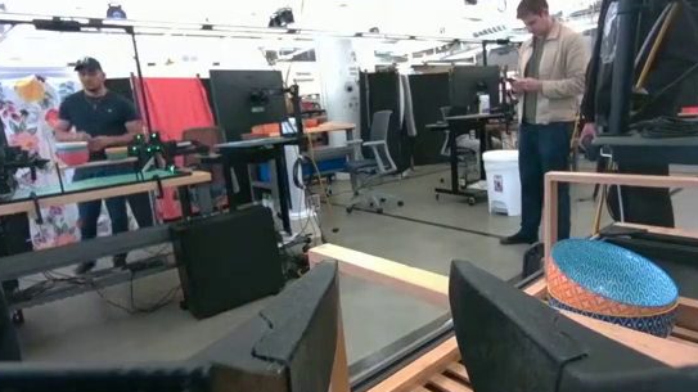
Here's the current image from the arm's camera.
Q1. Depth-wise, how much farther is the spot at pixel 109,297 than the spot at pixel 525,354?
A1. 291.3 cm.

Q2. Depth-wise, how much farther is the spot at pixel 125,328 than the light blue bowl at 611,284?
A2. 207.6 cm.

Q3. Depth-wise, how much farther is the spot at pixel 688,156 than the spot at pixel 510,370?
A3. 86.6 cm.

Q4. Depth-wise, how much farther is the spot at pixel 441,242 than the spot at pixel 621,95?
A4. 227.6 cm.

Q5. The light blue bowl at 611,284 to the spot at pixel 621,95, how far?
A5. 88.2 cm.

